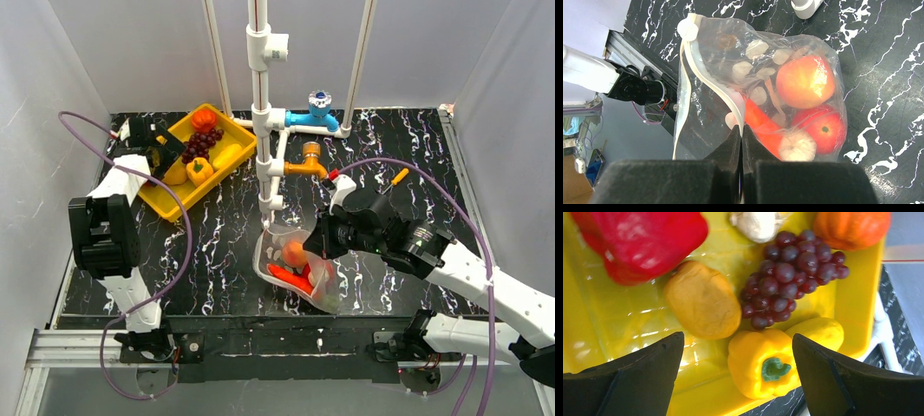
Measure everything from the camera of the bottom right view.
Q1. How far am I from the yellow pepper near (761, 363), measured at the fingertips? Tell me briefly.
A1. My estimate: 1.9 inches.

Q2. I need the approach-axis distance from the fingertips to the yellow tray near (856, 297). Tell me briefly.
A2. 5.0 inches ahead.

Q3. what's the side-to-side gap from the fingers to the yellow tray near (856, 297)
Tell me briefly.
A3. About 7.4 inches to the right, I think.

